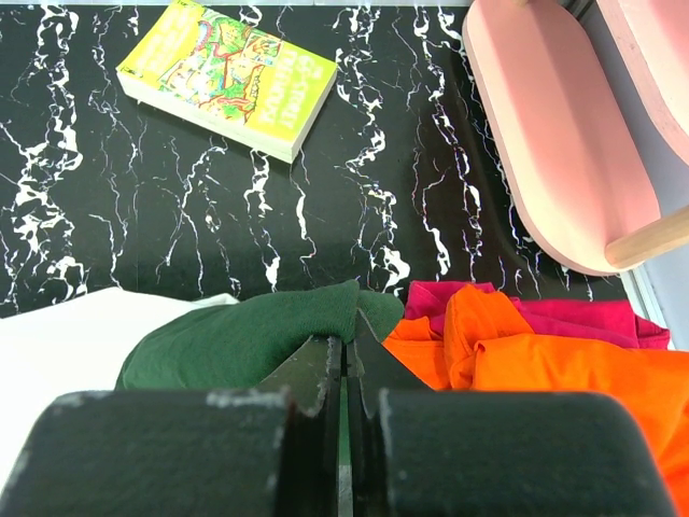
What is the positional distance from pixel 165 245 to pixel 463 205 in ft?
1.043

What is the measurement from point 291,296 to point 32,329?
340mm

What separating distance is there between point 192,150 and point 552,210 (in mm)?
390

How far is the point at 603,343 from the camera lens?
31.8cm

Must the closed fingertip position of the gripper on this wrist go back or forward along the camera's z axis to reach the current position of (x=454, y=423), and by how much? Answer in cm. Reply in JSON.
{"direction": "back", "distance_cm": 11.7}

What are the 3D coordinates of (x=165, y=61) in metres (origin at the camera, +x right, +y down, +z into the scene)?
(-0.194, -0.212, 0.441)

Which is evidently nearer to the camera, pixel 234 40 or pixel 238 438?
pixel 238 438

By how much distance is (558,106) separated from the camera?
50.1 centimetres

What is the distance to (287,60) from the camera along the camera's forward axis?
1.532 feet

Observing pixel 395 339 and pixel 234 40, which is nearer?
pixel 395 339

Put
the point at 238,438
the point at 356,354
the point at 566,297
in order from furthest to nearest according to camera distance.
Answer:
the point at 566,297, the point at 356,354, the point at 238,438

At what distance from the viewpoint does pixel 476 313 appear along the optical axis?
1.123ft

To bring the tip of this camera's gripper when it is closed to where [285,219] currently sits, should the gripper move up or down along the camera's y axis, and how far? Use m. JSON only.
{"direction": "up", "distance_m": 0.065}

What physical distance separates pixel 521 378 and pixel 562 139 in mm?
319

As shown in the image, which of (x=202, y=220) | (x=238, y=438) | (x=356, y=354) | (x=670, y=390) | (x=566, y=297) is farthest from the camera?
(x=566, y=297)

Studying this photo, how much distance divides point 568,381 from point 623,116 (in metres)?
0.400

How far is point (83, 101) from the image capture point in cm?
44.4

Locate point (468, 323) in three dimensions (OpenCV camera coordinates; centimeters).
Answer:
(9.4, 4.8, 33.2)

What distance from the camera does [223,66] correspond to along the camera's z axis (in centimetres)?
45.2

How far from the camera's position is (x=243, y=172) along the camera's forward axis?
0.446 meters

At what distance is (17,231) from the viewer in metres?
0.393

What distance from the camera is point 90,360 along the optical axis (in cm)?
35.8

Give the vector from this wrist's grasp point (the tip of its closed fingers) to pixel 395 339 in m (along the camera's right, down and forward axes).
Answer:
(0.041, 0.045, 0.203)

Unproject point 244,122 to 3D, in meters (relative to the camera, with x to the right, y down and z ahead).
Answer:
(-0.107, -0.145, 0.432)

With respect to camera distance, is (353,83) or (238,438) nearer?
(238,438)

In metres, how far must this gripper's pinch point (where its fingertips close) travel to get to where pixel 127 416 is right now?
0.117

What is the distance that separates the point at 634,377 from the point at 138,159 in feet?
1.585
